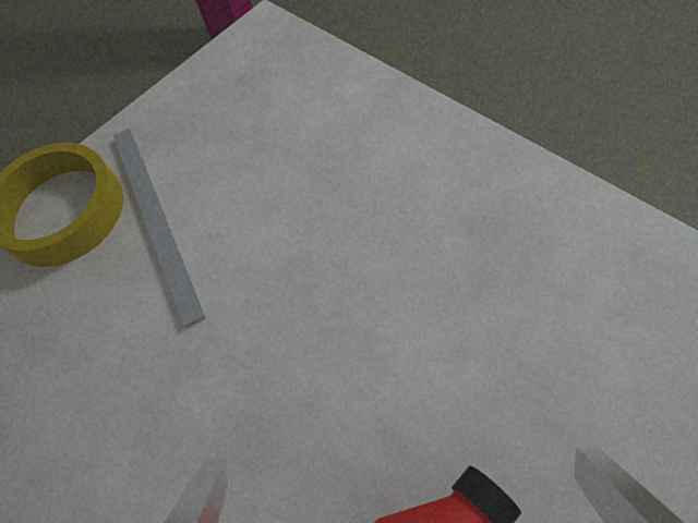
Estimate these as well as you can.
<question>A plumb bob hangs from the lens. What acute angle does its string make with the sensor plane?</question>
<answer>Roughly 61 deg.</answer>
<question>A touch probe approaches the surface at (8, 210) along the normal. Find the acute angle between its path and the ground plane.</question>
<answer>Roughly 0 deg.</answer>
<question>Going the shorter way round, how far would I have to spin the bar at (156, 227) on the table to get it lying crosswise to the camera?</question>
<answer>Roughly 63 deg.</answer>
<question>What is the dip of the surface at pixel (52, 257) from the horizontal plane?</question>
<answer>Roughly 90 deg.</answer>
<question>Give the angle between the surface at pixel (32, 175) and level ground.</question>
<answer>Roughly 90 deg.</answer>
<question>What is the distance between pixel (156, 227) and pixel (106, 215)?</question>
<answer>Roughly 0.036 m.</answer>
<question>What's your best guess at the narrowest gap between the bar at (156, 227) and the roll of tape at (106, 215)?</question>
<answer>Roughly 0.008 m.</answer>
